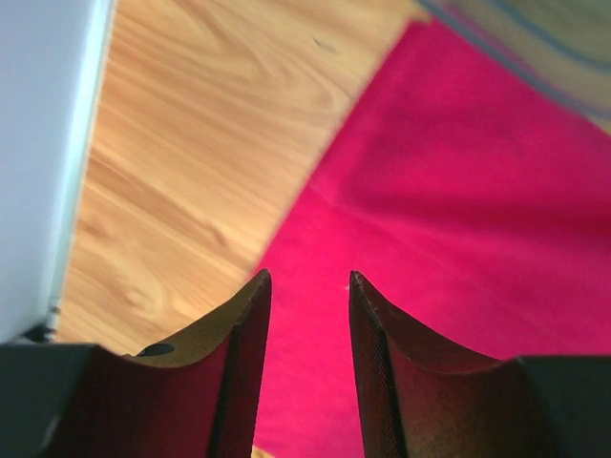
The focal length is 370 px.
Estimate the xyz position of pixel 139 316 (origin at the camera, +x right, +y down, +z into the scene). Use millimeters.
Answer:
(-140, 69, 300)

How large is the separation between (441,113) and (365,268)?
9.8cm

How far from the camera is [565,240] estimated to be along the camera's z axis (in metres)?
0.188

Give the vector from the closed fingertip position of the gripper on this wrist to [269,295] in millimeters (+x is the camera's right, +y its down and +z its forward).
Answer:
(-14, 3, -12)

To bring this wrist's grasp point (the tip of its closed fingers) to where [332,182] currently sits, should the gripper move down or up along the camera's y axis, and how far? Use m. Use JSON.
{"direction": "up", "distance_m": 0.049}

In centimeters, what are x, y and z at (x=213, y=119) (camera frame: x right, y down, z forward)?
(-6.0, -6.8, 22.6)

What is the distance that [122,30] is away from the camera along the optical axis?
223 millimetres

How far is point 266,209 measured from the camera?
236mm

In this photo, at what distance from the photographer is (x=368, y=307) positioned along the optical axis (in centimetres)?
10.7

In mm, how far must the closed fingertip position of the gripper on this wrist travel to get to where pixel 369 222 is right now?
83

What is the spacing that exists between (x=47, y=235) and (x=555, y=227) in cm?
37.5

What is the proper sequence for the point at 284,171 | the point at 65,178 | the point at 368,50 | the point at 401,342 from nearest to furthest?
the point at 401,342 < the point at 368,50 < the point at 284,171 < the point at 65,178

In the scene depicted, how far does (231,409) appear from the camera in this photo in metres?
0.078

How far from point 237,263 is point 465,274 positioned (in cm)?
14.6

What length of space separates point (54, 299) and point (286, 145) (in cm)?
27.0

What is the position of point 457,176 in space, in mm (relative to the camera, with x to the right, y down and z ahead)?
(77, -29, 196)

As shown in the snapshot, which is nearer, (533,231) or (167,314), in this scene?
(533,231)

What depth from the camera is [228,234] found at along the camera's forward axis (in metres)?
0.250

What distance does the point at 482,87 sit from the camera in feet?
0.591

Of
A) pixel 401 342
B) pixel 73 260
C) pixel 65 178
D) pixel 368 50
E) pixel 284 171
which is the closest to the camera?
pixel 401 342

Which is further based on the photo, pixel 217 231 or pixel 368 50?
pixel 217 231

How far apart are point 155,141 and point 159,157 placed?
0.035 ft

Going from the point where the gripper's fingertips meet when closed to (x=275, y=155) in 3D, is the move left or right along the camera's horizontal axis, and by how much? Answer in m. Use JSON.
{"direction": "left", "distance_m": 0.021}

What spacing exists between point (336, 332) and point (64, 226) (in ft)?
0.759

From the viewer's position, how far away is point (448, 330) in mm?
227

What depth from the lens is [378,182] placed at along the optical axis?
0.210 m
